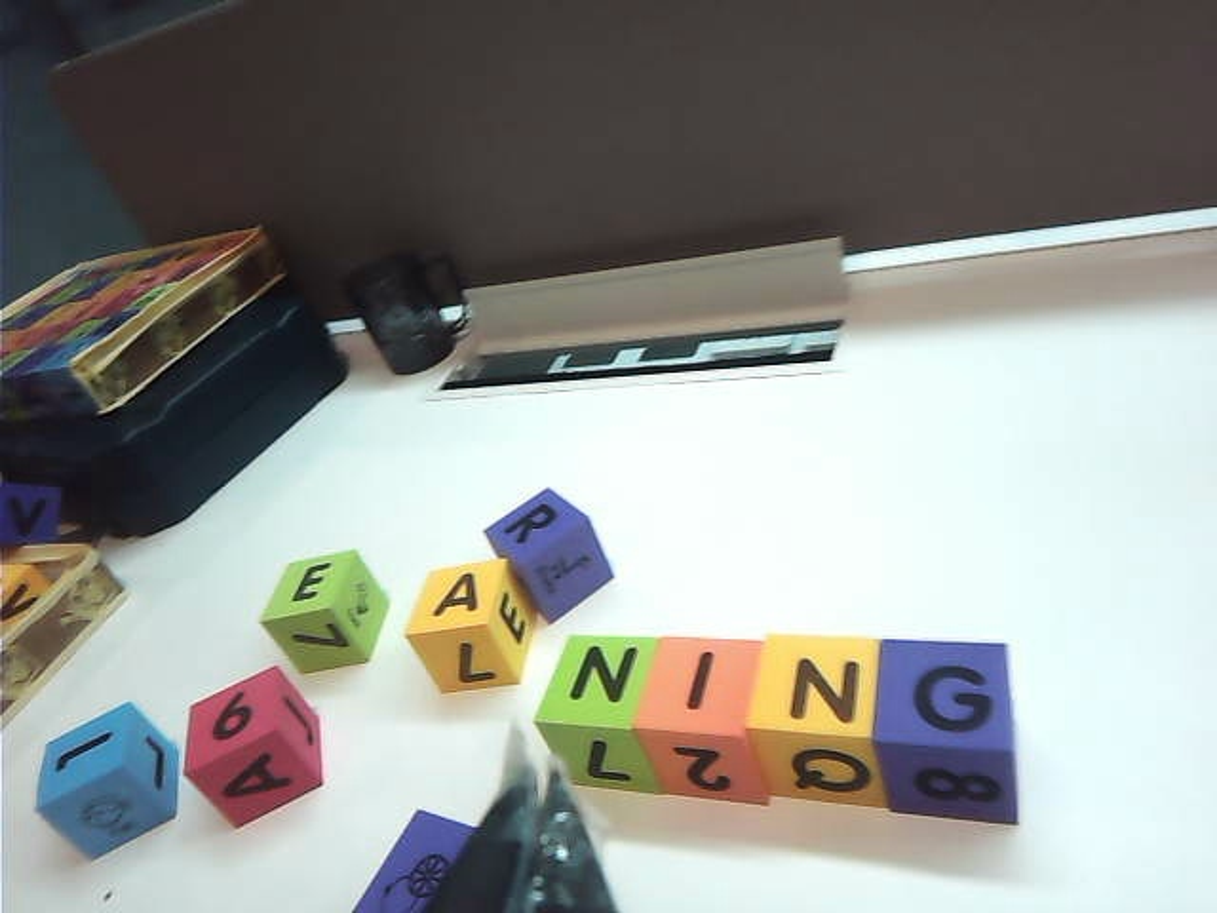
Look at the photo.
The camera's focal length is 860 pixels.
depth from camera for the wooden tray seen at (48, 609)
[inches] 25.7 in, roughly.
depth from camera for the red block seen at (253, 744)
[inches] 18.1 in, roughly.
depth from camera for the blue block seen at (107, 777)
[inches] 18.7 in, roughly.
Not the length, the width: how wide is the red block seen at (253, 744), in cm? Maybe 7.7 cm.
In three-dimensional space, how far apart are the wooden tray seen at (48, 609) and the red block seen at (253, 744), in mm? ~305 mm
